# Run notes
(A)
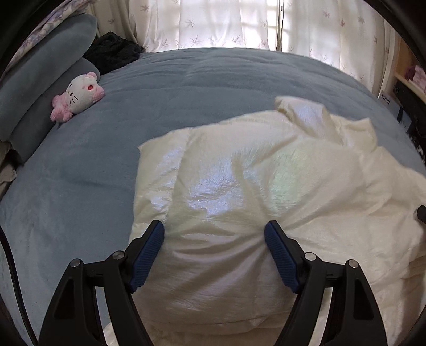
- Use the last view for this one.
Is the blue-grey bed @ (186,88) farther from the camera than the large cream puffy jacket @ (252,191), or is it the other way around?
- the blue-grey bed
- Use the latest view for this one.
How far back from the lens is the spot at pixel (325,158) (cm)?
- roughly 13.9 centimeters
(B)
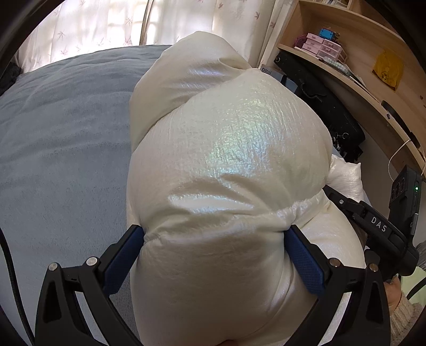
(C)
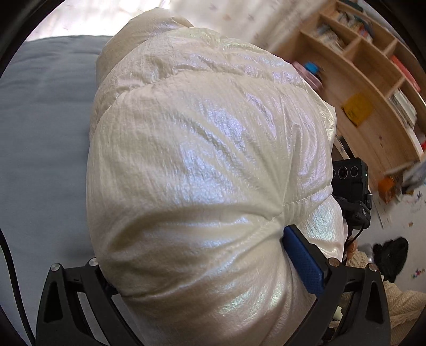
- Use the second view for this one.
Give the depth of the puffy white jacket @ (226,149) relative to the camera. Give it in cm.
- roughly 8.8 centimeters
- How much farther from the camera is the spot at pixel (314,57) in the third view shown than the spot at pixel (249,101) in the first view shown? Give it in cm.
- 57.2 centimeters
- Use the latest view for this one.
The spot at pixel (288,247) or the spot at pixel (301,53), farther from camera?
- the spot at pixel (301,53)
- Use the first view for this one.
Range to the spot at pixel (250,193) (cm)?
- roughly 12.6 centimeters
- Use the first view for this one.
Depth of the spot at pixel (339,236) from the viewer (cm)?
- roughly 9.8 centimeters
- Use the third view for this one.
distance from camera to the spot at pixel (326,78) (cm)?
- roughly 89.3 centimeters
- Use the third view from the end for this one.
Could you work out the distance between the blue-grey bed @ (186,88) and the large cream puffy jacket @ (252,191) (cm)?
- roughly 37.0 centimeters
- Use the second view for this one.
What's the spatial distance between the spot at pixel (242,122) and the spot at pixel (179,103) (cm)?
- roughly 5.3 centimeters
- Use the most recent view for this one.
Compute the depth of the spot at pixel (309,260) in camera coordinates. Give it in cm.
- roughly 6.9 centimeters
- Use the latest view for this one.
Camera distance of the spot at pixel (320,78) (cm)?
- roughly 89.5 centimeters
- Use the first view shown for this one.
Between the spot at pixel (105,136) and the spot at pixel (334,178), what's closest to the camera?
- the spot at pixel (334,178)
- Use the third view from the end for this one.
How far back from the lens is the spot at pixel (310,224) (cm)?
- roughly 11.0 centimeters
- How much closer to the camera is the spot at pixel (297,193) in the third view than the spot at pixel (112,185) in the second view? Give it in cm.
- 8.2 centimeters
